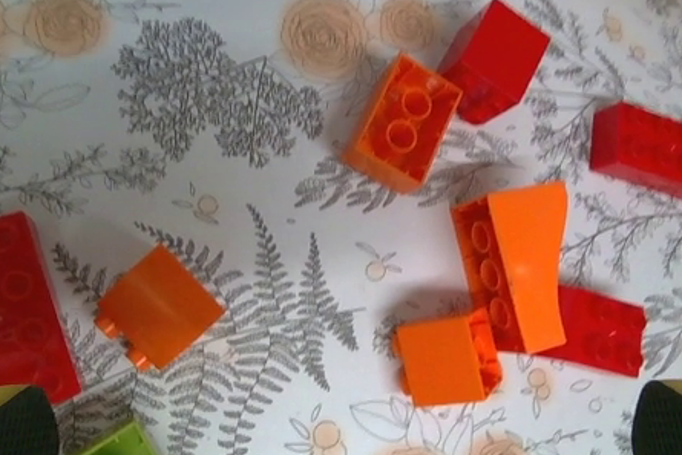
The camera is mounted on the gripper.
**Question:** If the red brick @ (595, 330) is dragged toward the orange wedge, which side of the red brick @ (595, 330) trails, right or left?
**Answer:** right

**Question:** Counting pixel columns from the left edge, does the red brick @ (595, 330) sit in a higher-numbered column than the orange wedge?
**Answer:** yes

